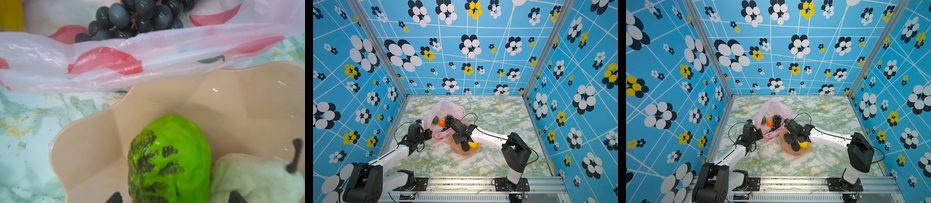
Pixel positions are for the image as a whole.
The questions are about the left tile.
The along-axis distance from the fingertips to the peach scalloped plate at (252, 102) works out to 6.6 centimeters.
The approach depth from the fingertips to the pale pear at (259, 185) is about 0.7 centimeters.
The remaining forward travel before the fingers are even with the bright green lumpy fruit at (170, 169) is 0.6 centimeters.
In the left-right direction, the pale pear at (259, 185) is displaced from the claw by 5.6 centimeters to the right.
The vertical component of the pale pear at (259, 185)'s offset from the gripper axis, in the wrist image, is 0.5 centimeters up.
